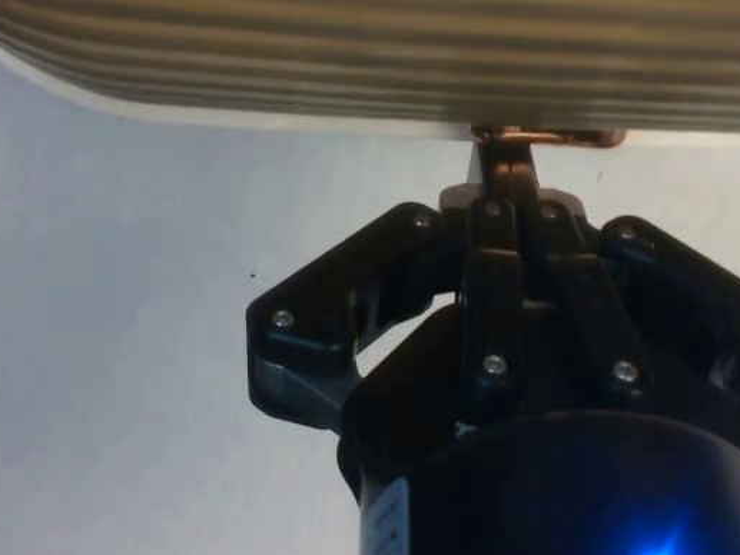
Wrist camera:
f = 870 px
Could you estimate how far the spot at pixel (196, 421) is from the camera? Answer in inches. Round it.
19 inches.
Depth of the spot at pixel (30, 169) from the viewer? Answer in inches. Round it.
16 inches.
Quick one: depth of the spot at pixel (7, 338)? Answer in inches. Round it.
18 inches.
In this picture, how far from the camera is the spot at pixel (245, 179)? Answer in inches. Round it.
16 inches.
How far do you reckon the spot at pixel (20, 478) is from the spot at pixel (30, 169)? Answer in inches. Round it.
7 inches.
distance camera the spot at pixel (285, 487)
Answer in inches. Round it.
20 inches.
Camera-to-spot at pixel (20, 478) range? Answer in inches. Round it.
19 inches.
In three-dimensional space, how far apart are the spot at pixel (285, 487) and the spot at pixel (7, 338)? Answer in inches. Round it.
7 inches.
